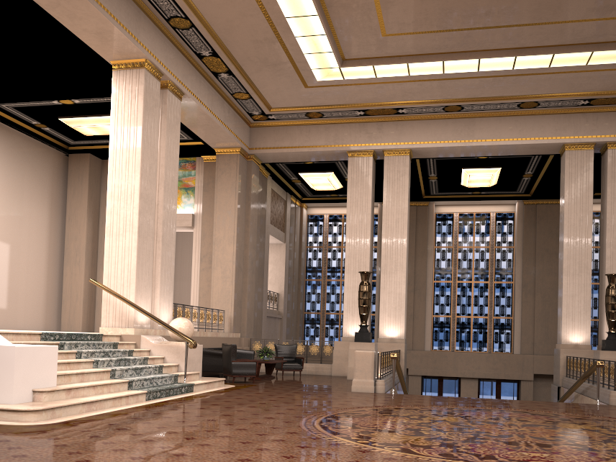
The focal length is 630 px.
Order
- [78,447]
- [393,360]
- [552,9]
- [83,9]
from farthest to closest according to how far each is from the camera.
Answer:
[552,9] → [393,360] → [83,9] → [78,447]

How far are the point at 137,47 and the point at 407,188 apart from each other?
8406 millimetres

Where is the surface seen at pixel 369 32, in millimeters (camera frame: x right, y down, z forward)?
(1285, -4096, 13932)

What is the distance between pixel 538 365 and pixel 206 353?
43.6ft

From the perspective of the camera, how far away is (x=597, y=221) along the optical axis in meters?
23.7

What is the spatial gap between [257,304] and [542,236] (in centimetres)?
1095

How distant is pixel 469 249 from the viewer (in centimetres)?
2447

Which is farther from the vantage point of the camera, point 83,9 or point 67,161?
point 67,161

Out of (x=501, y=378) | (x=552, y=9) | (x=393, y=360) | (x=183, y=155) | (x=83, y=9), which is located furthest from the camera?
(x=501, y=378)

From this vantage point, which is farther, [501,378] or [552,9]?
[501,378]

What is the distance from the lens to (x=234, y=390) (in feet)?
37.7

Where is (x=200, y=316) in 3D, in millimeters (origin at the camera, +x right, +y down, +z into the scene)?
(-2709, 2141, 15815)

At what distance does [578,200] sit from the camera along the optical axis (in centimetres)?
1689

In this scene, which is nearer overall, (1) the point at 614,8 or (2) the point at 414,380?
(1) the point at 614,8

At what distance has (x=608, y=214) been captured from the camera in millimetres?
16662

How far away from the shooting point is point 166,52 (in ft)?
44.8

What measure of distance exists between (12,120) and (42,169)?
1.92 m

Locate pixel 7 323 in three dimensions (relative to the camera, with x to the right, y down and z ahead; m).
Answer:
(-8.07, 2.47, 16.81)

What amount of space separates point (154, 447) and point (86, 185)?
1526 cm

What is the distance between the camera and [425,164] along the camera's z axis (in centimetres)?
2007

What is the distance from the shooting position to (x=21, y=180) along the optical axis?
17730 millimetres

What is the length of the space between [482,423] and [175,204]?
860cm

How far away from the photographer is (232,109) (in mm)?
17563
